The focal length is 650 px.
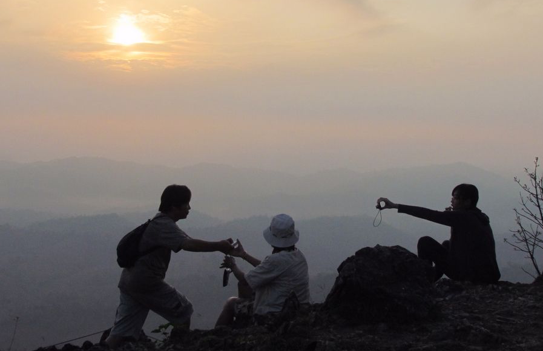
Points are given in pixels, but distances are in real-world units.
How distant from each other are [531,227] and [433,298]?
351 inches

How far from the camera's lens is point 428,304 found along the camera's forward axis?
7.03m

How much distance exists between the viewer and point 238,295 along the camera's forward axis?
8578 mm

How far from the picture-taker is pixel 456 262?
361 inches

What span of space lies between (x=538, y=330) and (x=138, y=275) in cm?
453

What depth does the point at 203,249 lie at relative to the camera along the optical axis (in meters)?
7.47

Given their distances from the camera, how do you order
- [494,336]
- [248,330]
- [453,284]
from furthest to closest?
[453,284]
[248,330]
[494,336]

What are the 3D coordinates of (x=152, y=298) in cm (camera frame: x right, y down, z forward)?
(-146, 150, 788)

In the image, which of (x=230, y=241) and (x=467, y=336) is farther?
(x=230, y=241)

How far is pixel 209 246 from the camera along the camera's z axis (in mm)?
7438

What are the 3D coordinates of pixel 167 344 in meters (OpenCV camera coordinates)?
(-1.19, 1.95, 7.37)

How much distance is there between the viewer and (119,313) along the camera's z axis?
8.03m

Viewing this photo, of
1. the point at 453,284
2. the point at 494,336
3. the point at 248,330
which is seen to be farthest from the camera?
the point at 453,284

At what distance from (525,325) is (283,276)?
271 cm

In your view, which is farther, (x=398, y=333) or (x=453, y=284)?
(x=453, y=284)

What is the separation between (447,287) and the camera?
28.9 feet

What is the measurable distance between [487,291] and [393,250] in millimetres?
2052

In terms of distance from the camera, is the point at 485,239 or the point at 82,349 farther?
the point at 485,239

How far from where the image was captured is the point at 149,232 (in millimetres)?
7630

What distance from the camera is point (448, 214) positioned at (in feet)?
28.6

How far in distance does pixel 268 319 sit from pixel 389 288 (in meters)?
1.44

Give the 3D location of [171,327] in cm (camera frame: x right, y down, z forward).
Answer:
(-126, 191, 810)

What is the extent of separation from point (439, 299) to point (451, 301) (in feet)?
0.55
